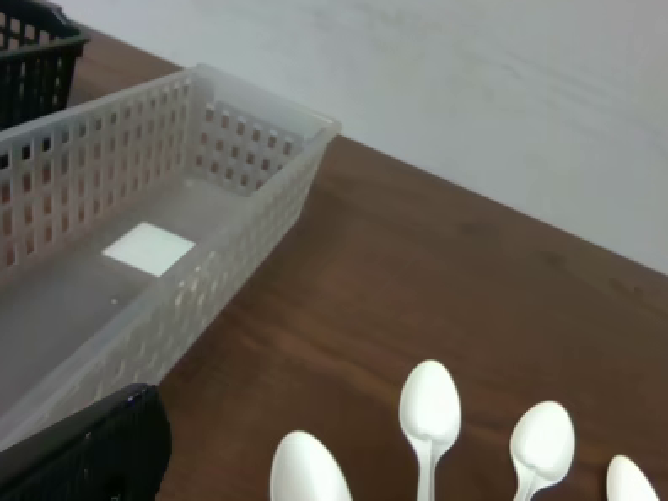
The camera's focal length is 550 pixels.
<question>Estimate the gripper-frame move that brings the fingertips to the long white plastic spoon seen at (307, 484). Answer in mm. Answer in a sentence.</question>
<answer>It's 50mm to the left, 143mm down and 110mm forward.</answer>
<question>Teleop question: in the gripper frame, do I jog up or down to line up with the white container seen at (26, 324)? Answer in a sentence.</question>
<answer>To aim directly at the white container seen at (26, 324), the end effector must shift, in its own frame, down.</answer>
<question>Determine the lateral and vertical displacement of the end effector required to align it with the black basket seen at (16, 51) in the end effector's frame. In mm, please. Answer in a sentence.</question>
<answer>Translate 253mm to the left and 31mm up.</answer>
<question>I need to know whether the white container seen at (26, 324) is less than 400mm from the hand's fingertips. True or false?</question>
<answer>true</answer>
